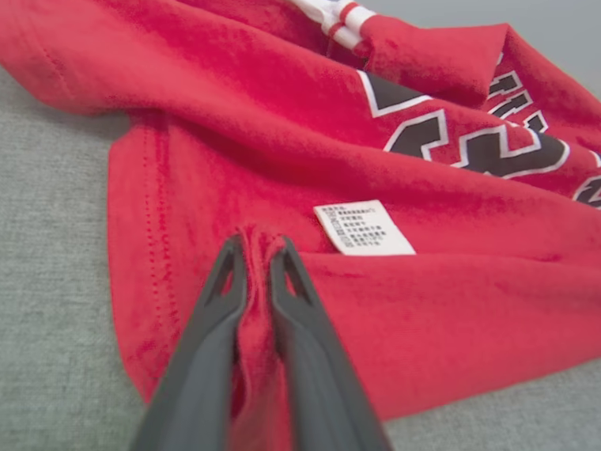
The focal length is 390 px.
Q: What's the distance to the white care label located at (x=362, y=229) from the camera position in centimeters? Just the number.
A: 14.3
Q: How far do you reckon point (x=595, y=373) is from the white care label located at (x=362, y=229) in centimeters? Just the number.
A: 10.3
Q: Depth estimate for point (x=599, y=266), please. In centimeters, please. Just the number.
A: 17.6
Q: Of point (x=71, y=283) and point (x=595, y=373), which one is farther from the camera?
A: point (x=595, y=373)
Q: Estimate the camera's range to point (x=37, y=63). In centimeters, please. Just the number.
A: 12.6
